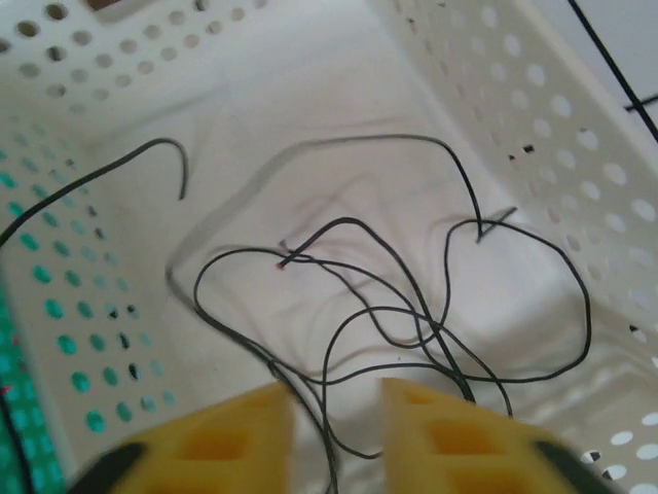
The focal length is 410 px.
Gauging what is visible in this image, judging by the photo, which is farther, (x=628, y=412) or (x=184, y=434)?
(x=628, y=412)

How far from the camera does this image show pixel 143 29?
0.666 ft

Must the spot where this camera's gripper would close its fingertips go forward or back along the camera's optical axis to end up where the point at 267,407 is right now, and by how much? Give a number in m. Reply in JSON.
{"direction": "back", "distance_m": 0.017}

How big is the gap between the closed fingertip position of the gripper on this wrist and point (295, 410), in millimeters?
115

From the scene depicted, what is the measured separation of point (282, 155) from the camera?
22.4 cm

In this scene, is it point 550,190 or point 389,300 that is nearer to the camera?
point 550,190

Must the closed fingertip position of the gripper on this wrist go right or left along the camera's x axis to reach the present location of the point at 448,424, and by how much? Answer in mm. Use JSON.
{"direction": "right", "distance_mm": 19}

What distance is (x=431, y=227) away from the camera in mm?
207

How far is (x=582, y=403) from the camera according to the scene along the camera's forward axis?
18.3 cm

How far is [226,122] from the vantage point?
231 mm

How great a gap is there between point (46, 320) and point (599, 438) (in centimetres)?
22.4

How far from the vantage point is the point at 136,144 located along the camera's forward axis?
0.235 m

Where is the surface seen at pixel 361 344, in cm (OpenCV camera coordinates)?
(1.6, 4.6, 20.0)

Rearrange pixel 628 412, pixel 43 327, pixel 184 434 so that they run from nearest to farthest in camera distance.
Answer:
pixel 184 434 < pixel 43 327 < pixel 628 412

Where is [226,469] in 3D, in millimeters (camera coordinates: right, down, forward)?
(-15, 31, 58)

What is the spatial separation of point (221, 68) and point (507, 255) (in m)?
0.189

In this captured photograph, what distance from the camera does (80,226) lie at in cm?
19.4

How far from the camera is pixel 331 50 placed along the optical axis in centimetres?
23.3

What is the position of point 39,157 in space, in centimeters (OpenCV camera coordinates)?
(-13.9, -4.5, 19.3)

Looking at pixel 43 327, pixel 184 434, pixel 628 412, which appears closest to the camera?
pixel 184 434

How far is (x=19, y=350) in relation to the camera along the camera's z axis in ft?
0.429

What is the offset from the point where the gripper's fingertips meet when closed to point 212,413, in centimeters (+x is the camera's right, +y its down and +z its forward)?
(-2.3, -0.5, -1.9)

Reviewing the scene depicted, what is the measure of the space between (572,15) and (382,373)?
22.1 centimetres

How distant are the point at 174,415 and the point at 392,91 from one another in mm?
200

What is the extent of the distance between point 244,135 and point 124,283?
0.102 meters

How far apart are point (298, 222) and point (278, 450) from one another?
15.1 centimetres
